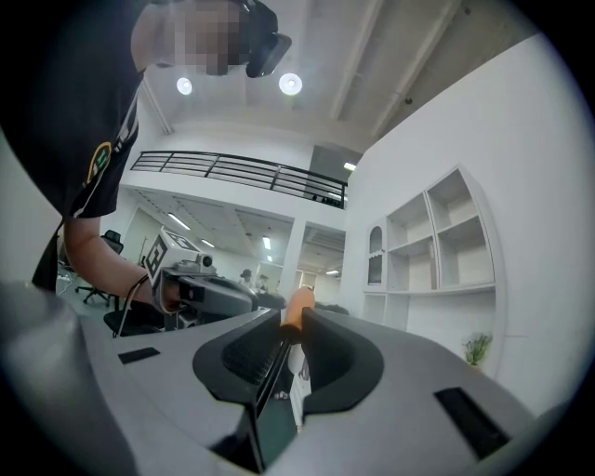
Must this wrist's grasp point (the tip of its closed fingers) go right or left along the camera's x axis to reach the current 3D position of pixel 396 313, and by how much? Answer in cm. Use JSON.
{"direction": "right", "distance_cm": 73.7}

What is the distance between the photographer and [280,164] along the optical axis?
113.42 inches

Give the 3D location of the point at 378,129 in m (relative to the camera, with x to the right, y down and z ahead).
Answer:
(2.599, -3.472, 3.462)

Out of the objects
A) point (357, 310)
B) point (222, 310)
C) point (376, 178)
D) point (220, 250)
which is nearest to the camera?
point (222, 310)

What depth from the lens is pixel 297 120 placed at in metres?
3.429

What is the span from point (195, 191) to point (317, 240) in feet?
9.540

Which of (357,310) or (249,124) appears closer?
(357,310)

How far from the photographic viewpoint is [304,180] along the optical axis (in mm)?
2916

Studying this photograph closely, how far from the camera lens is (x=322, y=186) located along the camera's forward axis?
2.968 m

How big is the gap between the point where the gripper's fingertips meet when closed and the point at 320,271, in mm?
6112

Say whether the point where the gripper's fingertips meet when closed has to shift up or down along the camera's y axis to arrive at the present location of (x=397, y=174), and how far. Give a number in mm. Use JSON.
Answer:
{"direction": "up", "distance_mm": 805}

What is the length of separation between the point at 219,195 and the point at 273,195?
0.982 metres

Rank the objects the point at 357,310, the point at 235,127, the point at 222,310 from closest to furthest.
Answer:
the point at 222,310, the point at 357,310, the point at 235,127

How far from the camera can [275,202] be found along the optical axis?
95.59 inches

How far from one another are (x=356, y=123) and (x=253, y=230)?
4707 mm

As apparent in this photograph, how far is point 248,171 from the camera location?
107.56 inches

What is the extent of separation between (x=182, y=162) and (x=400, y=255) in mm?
4454

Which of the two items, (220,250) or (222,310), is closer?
(222,310)

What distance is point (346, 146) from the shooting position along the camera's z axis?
344.4cm

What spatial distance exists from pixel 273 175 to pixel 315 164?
195.5cm

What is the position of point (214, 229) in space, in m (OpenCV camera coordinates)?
(-2.917, -0.321, 4.524)

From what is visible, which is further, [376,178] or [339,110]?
[339,110]

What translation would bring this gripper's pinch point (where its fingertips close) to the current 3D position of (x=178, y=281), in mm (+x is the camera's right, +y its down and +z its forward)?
(-153, 5, 47)

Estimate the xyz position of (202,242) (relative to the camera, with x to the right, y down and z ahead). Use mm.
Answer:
(-4359, 178, 5740)

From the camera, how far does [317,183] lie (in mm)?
2904

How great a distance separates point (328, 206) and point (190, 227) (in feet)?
16.163

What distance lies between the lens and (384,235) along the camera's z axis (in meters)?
1.069
